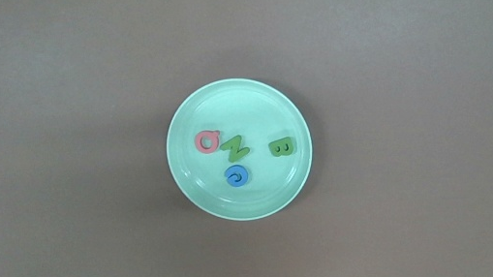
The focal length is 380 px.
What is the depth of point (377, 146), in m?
0.535
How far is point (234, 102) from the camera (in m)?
0.512
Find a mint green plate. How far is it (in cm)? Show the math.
Pixel: (271, 152)
Edges: (187, 98), (290, 200)
Apparent size = sqrt((290 - 187)^2 + (200 - 98)^2) = 145 px
Actual size ≈ 19.7 cm
Depth = focal length * actual size / apparent size = 380 * 19.7 / 145 = 51.6 cm
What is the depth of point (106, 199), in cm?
55.5
